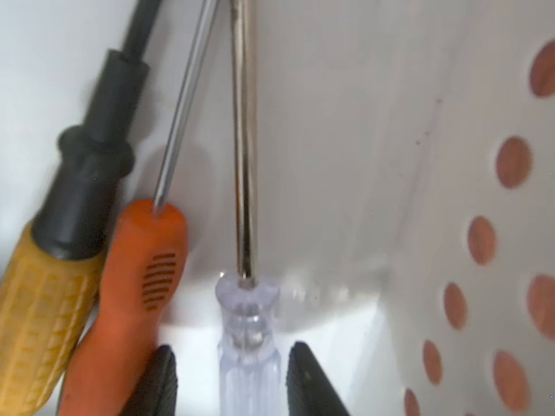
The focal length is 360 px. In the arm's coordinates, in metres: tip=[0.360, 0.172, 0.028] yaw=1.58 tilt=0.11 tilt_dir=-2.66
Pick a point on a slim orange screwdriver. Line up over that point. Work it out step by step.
Slim orange screwdriver: pixel (128, 319)
Spot straight below the gripper: (231, 358)
Error right in the image ≈ -0.024 m
Error up in the image ≈ 0.016 m
Image right, in the arm's axes = (cos(yaw), sin(yaw)) = (cos(1.58), sin(1.58)) = (-0.009, 1.000)
Image up, in the arm's axes = (-sin(yaw), cos(yaw)) = (-1.000, -0.009)
Move = error right × image right + error up × image up = -0.024 × (-0.009, 1.000) + 0.016 × (-1.000, -0.009) = (-0.016, -0.024) m
New position = tip + move = (0.360, 0.172) + (-0.016, -0.024) = (0.344, 0.148) m
Distance to move = √((-0.016)² + (-0.024)²) = 0.029 m
Lined up already (within 0.02 m)? 0.029 ≥ 0.02, so no
